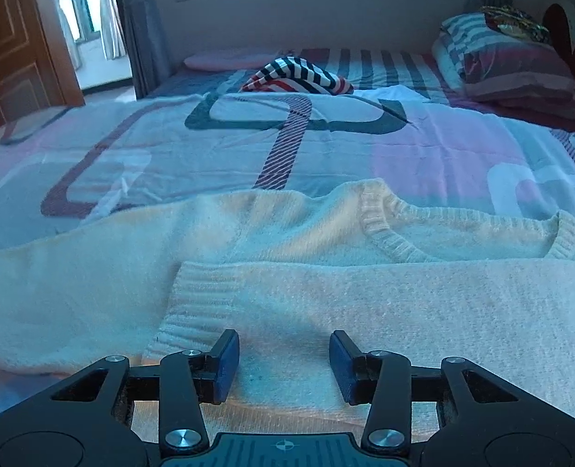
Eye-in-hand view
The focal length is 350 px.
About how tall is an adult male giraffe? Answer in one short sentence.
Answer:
An adult male giraffe is about 5 to 5.5 metres tall.
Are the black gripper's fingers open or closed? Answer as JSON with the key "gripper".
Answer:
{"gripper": "open"}
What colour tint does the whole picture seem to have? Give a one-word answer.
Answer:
Blue
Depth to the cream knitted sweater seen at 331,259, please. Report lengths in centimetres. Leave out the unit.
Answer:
20.7
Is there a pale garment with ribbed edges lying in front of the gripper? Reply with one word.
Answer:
Yes
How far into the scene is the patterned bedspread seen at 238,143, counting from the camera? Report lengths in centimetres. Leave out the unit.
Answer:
33.5
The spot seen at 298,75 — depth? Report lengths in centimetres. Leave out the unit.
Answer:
82.5
